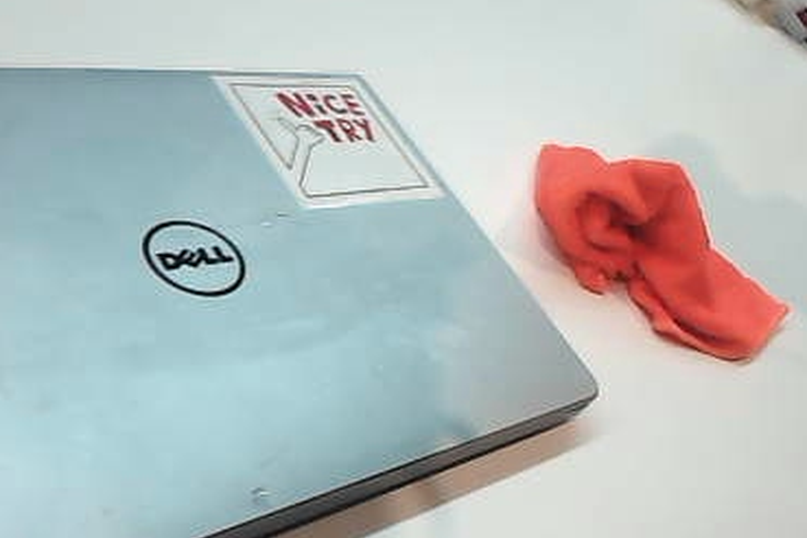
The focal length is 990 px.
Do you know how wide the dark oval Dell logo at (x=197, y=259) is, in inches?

~1.6in

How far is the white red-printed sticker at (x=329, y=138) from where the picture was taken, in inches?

~19.7in

